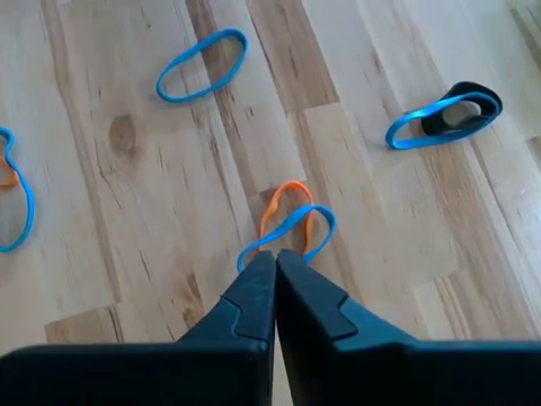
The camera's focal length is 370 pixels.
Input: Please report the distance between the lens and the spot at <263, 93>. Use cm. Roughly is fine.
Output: 26 centimetres
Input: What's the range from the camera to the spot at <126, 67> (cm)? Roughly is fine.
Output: 24 centimetres
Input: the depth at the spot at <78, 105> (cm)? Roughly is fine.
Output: 23 centimetres
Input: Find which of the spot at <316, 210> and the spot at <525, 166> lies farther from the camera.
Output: The spot at <525, 166>
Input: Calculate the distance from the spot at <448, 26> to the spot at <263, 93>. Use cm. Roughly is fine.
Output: 17 centimetres
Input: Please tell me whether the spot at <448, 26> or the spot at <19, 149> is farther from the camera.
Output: The spot at <448, 26>
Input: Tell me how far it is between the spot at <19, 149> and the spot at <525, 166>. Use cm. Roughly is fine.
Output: 35 centimetres
